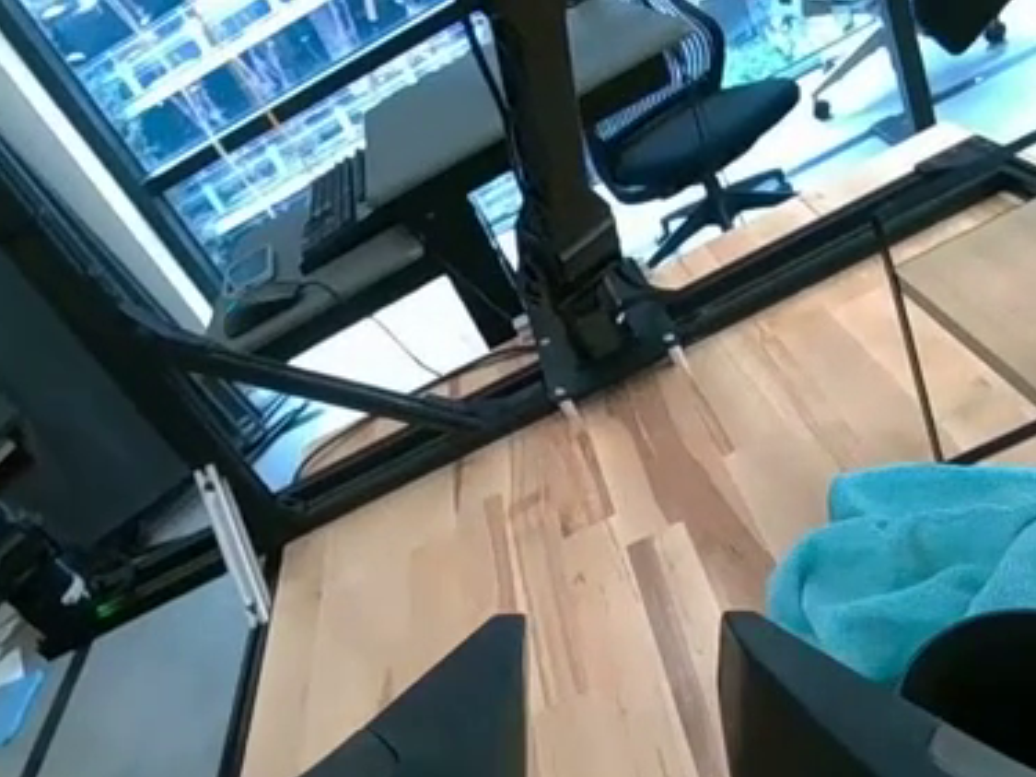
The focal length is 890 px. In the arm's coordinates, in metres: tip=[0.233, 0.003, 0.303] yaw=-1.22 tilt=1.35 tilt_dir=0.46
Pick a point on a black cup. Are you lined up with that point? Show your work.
Black cup: pixel (1034, 700)
Spot straight below the gripper: below the picture
Error right in the picture: about 0.078 m
Error up in the picture: about 0.142 m
Picture right, in the arm's axes = (cos(yaw), sin(yaw)) = (cos(-1.22), sin(-1.22)) = (0.344, -0.939)
Picture up, in the arm's axes = (-sin(yaw), cos(yaw)) = (0.939, 0.344)
Move = error right * picture right + error up * picture up = 0.078 * (0.344, -0.939) + 0.142 * (0.939, 0.344) = (0.160, -0.024) m
Target = tip + move = (0.233, 0.003) + (0.160, -0.024) = (0.393, -0.021) m
Distance to move = sqrt(0.160^2 + (-0.024)^2) = 0.162 m
Lined up (within 0.02 m)? 0.162 >= 0.02, so no
